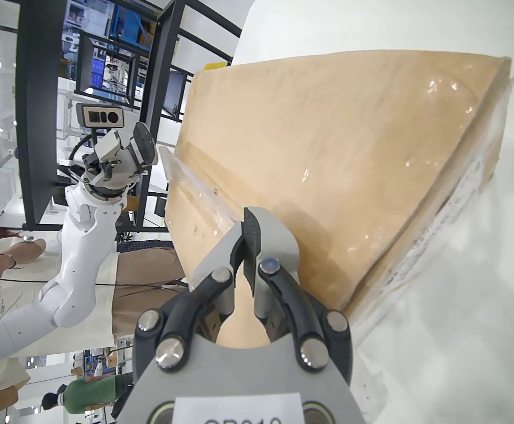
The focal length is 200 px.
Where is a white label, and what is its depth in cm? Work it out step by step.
Position in the image: (268, 408)
Edges: (174, 408), (302, 408)
Size in pixels = 302 - 174 = 128 px
Real size ≈ 3.3 cm
Distance = focal length · real size / size in pixels = 200 · 3.3 / 128 = 5.2 cm
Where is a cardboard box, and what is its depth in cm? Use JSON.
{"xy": [368, 152], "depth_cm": 7.6}
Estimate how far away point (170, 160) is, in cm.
27.6
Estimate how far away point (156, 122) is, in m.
0.61
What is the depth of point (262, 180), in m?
0.13
